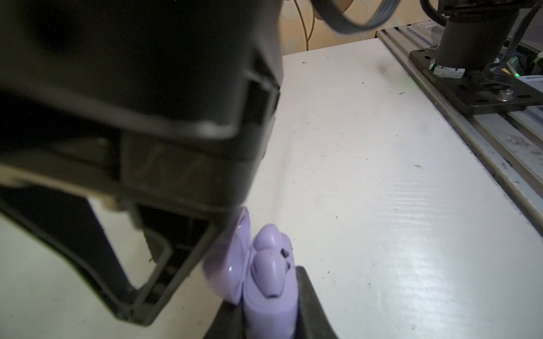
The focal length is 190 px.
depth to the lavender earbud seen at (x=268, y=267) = 3 in.
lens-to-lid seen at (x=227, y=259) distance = 3 in.
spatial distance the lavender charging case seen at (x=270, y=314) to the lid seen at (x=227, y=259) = 1 in.
